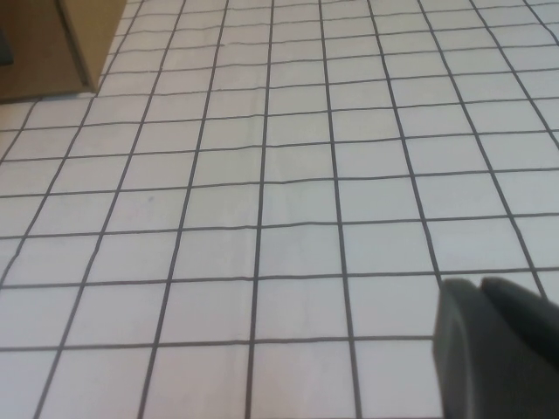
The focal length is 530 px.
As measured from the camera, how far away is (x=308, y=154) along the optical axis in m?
0.360

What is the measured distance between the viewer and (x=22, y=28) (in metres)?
0.402

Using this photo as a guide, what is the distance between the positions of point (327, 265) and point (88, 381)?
13.2 centimetres

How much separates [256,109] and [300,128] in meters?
0.045

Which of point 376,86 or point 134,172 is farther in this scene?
point 376,86

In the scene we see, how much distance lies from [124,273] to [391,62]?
281 millimetres

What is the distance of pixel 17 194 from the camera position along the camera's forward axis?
0.358 meters

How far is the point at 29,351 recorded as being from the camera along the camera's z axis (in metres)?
0.266

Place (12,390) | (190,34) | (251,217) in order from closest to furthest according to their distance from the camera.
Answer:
(12,390) < (251,217) < (190,34)

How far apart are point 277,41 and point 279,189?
206mm

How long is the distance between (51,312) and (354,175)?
0.195 metres

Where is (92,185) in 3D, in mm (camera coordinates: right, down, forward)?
(-121, -20, 357)

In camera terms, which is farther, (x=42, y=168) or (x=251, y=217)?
(x=42, y=168)

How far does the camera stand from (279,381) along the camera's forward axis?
0.790 feet

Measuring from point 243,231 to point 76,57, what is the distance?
0.223 meters

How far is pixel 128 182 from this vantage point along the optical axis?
356mm

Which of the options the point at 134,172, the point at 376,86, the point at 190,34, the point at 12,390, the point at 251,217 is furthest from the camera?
the point at 190,34

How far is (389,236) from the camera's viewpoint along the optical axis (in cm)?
29.9

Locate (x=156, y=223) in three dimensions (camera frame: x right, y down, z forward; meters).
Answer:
(-0.071, 0.005, 0.325)

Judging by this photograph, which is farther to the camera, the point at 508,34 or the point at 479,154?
the point at 508,34

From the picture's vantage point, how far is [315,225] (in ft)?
1.018

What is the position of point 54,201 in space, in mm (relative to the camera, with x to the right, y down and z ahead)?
(-143, -9, 349)

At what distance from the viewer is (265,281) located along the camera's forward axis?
283 mm
